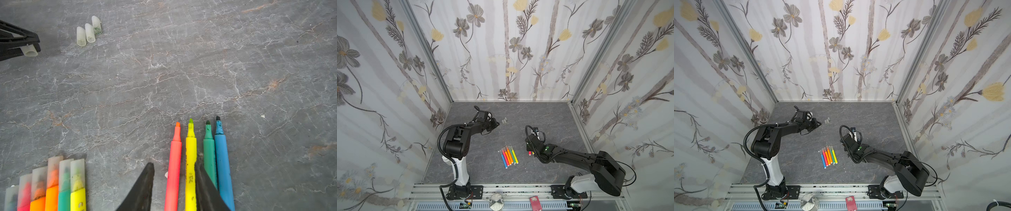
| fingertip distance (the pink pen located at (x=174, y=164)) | 6.6 centimeters |
